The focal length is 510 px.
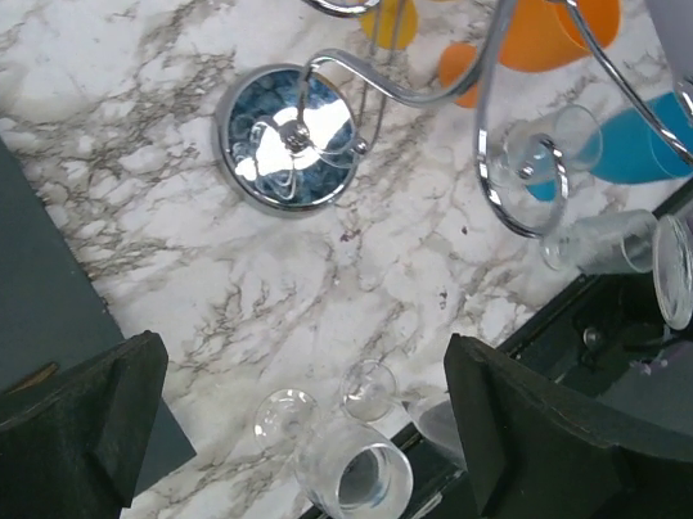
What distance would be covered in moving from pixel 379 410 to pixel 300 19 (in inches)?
16.16

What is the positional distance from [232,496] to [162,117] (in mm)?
356

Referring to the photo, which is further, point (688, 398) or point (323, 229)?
point (688, 398)

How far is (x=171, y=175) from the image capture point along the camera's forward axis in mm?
453

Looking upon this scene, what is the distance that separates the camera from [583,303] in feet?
2.150

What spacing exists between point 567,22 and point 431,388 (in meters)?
0.391

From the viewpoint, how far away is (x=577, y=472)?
0.077m

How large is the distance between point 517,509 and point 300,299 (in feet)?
1.332

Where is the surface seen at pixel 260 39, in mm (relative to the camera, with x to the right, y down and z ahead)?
(-84, -215, 497)

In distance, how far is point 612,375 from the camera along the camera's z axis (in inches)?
26.61

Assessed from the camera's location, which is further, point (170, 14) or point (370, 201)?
point (370, 201)

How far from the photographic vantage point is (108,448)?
0.365 feet

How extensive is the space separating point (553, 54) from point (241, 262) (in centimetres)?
34.1

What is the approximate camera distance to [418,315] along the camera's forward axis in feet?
1.824

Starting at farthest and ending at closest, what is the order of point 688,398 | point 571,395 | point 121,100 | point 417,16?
point 688,398, point 417,16, point 121,100, point 571,395

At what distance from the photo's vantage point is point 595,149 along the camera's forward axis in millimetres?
526

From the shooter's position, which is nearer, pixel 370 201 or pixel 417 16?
pixel 370 201

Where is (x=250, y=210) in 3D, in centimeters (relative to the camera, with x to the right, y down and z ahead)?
(-9.3, -4.7, 48.2)

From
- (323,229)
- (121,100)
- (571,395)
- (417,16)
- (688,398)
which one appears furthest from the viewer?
(688,398)

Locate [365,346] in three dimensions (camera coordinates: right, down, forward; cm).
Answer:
(2.0, 9.1, 52.7)

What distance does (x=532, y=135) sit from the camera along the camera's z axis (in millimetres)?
559

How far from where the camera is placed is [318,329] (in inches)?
19.89

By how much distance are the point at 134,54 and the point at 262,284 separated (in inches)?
9.28
